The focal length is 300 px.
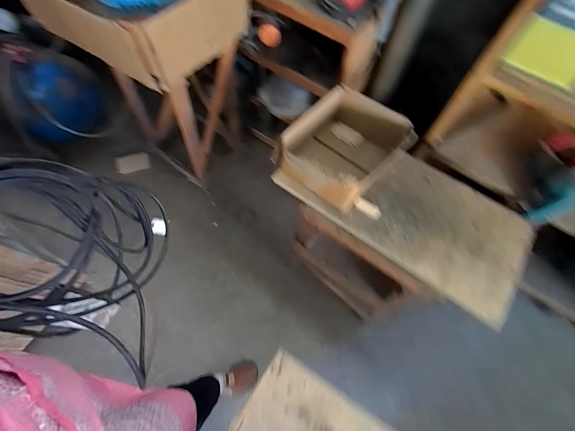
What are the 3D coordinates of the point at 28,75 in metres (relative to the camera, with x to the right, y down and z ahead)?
(-0.841, -0.454, 0.968)

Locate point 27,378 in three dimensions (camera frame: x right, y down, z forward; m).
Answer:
(-0.306, 0.192, 0.351)

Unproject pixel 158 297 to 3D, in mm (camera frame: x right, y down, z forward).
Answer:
(-505, 321, 1167)

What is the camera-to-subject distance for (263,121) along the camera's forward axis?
137.3cm

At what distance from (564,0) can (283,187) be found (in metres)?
0.656

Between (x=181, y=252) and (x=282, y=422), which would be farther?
(x=181, y=252)

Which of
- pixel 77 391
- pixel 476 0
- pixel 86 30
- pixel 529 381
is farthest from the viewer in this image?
pixel 529 381

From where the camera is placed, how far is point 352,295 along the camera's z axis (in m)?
1.033

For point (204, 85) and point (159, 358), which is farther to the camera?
point (204, 85)

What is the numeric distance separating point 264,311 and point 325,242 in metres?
0.389

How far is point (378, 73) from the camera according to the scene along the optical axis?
972 mm

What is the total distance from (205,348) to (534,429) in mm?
1197

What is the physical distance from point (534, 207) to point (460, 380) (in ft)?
2.573

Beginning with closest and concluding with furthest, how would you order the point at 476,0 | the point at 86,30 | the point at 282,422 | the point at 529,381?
the point at 282,422 < the point at 86,30 < the point at 476,0 < the point at 529,381

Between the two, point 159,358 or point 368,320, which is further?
point 368,320

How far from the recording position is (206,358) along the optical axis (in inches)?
43.38

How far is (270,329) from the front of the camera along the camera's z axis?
3.779ft

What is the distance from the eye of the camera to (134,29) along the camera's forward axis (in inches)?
22.83

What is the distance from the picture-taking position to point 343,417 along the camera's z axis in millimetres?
515

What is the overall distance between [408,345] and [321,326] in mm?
462

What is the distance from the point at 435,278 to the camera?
0.703 meters

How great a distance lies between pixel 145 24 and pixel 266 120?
80.7cm

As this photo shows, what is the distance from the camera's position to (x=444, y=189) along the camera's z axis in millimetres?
819
